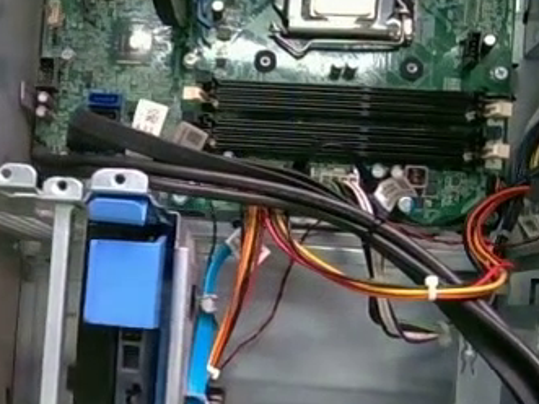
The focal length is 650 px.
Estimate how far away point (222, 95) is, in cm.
33.0
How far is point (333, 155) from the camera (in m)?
0.325
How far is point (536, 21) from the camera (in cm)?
32.1
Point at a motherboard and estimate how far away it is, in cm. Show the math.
Location: (328, 38)
Endpoints: (45, 27), (512, 66)
Size in the image = sqrt((512 - 45)**2 + (66 - 27)**2) = 469 px
Real size ~ 24.4 cm
Distance = focal length * real size / size in the image = 650 * 24.4 / 469 = 33.8 cm
